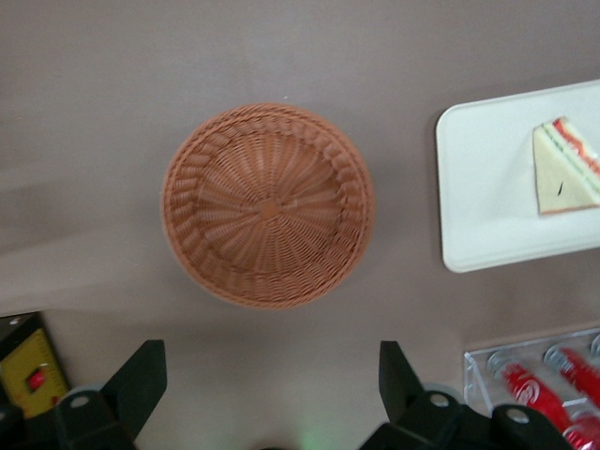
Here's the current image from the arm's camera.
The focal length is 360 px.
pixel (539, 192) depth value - 56.9 cm.
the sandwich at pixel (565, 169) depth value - 50.6 cm.
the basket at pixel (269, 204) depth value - 54.0 cm.
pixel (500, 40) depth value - 50.9 cm.
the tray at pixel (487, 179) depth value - 56.5 cm.
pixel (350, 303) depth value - 61.4 cm.
